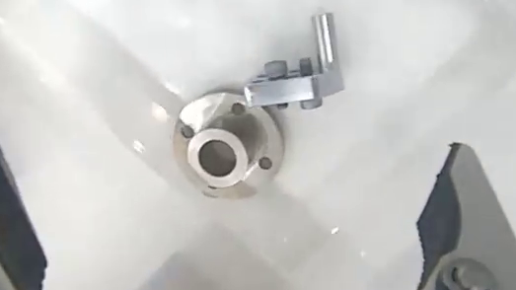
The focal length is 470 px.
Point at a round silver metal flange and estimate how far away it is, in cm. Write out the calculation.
Position in the image: (230, 146)
Edges: (173, 144), (282, 144)
Span in the image = 282 - 173 = 109 px
True span ≈ 5.4 cm
Depth = focal length × true span / span in the image = 470 × 5.4 / 109 = 23.3 cm
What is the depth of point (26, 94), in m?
0.262
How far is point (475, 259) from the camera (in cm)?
8.6
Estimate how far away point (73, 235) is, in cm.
21.8
